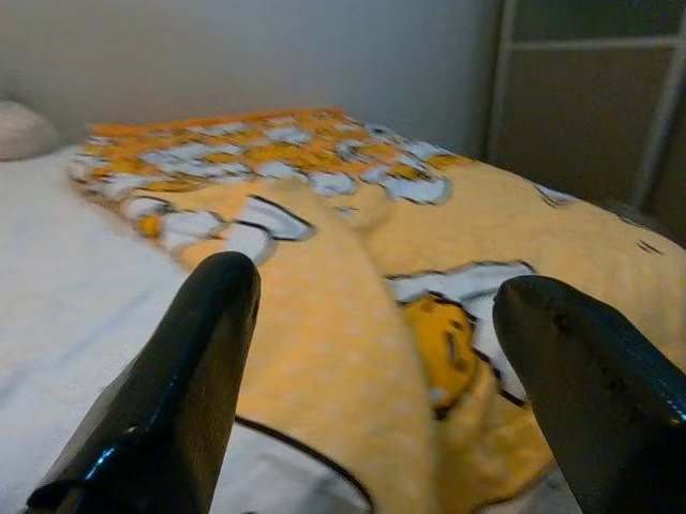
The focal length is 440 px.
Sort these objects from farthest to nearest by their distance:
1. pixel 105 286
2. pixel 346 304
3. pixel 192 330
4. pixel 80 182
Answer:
pixel 80 182
pixel 105 286
pixel 346 304
pixel 192 330

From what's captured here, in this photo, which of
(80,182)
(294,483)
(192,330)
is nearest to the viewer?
(192,330)

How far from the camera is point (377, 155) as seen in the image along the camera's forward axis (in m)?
0.88

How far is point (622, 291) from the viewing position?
0.46 meters

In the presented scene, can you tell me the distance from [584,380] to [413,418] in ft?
0.87

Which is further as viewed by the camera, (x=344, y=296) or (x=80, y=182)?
(x=80, y=182)

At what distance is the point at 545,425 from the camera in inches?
3.36

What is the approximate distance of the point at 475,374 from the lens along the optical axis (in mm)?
387

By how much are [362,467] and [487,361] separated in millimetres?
162

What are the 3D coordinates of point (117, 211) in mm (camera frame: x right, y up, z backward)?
(-357, 68, -685)

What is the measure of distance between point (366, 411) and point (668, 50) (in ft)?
4.00

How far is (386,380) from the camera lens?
1.059 feet

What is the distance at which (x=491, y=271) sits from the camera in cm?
46.8

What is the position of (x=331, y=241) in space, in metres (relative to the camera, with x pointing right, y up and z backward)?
(-0.011, 0.013, -0.437)

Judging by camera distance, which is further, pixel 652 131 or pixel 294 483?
pixel 652 131

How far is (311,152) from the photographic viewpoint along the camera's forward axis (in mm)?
938

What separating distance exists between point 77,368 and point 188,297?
0.37 m

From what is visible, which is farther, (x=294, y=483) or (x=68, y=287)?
(x=68, y=287)

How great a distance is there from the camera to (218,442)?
0.08 metres

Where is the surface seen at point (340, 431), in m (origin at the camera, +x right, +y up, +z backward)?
(-0.002, -0.123, -0.301)

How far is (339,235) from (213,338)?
0.38 metres

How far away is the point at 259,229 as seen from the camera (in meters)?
0.46

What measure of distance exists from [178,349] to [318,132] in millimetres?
1102
